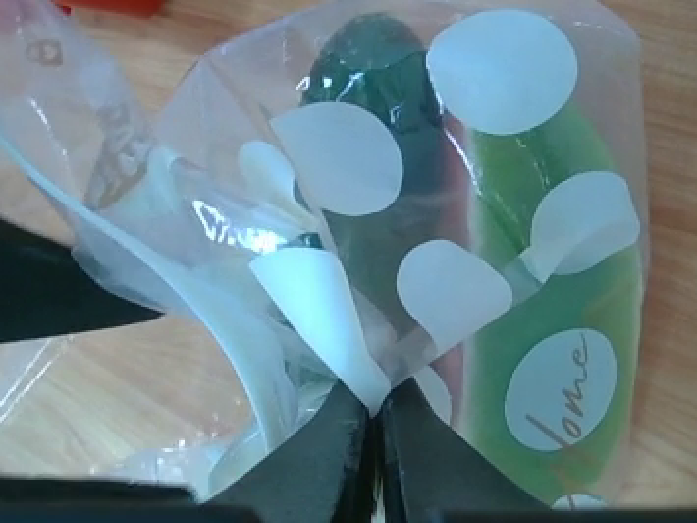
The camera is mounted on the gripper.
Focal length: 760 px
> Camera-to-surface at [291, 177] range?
Roughly 0.143 m from the viewpoint.
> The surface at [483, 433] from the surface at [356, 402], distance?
roughly 0.046 m
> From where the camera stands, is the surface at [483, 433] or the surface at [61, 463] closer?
It's the surface at [483, 433].
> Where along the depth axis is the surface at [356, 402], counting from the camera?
About 0.116 m.
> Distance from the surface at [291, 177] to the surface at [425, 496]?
Roughly 0.077 m in a straight line.
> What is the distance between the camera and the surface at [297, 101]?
Around 0.156 m.
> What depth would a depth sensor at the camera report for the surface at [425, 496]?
0.080 m.
